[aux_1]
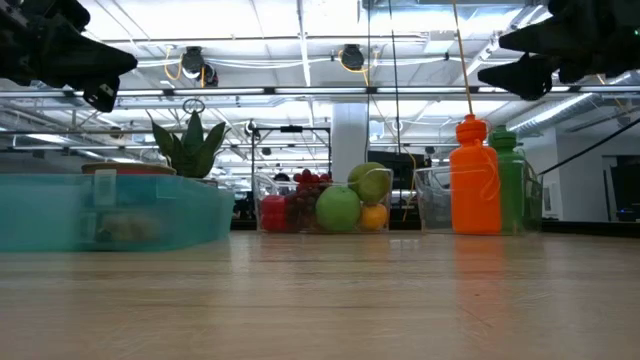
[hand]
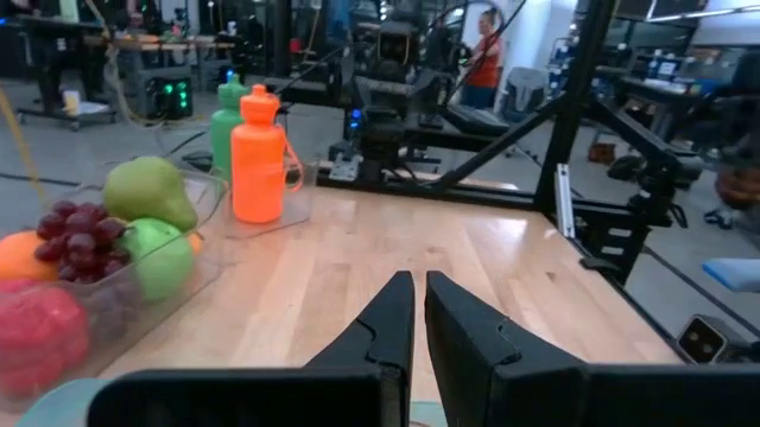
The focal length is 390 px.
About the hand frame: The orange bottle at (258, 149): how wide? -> 2.8 inches
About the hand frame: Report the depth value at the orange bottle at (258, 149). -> 21.0 inches
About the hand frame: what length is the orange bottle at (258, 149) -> 7.8 inches
